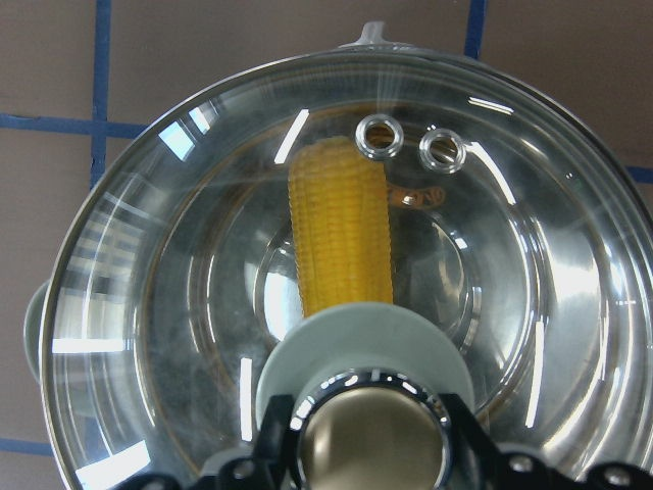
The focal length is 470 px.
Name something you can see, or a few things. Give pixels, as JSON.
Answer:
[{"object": "glass", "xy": [340, 240]}]

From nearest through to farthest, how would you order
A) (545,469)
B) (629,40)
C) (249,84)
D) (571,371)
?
(545,469) < (249,84) < (571,371) < (629,40)

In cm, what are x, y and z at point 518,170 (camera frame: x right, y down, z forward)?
(8.3, -3.1, 20.9)

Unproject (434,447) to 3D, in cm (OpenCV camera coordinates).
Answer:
(2.8, 5.8, 13.2)

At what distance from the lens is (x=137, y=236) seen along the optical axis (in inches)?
7.69

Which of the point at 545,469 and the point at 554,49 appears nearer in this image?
the point at 545,469

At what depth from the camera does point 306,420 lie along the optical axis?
133mm

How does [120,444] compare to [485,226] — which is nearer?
[120,444]

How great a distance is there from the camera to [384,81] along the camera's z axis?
7.44 inches

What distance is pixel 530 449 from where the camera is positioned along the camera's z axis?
0.760ft

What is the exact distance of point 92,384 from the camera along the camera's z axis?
19.5 centimetres

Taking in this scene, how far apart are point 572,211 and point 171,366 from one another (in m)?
0.199

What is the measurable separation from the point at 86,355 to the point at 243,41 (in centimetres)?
21.3

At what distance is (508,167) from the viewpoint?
21.2cm

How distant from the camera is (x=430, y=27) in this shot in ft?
0.982

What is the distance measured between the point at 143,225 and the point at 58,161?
173 mm

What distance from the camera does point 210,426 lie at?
0.789 feet

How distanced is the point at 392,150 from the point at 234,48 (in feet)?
0.495
